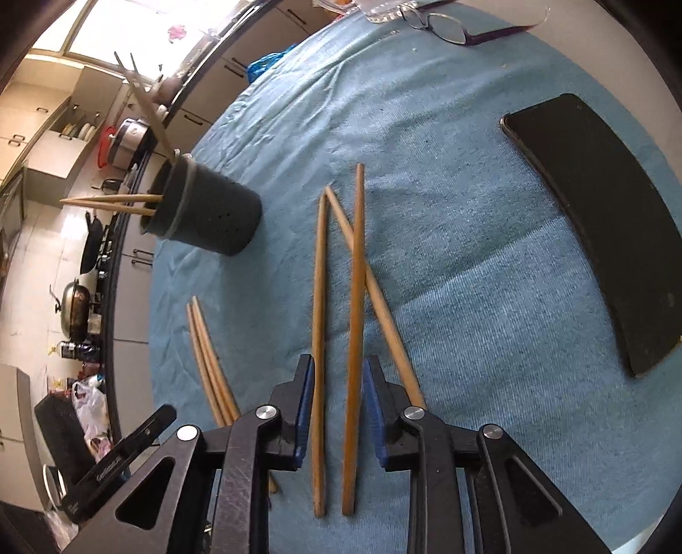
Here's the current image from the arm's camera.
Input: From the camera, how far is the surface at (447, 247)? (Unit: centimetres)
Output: ~13.3 centimetres
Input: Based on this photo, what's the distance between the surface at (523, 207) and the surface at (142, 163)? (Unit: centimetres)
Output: ~169.7 centimetres
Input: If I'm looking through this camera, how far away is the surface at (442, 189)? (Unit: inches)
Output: ~5.5 inches
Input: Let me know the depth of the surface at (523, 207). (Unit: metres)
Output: ~0.109 metres
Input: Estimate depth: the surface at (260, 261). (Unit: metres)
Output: ~0.226 metres
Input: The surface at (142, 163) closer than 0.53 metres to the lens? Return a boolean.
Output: false
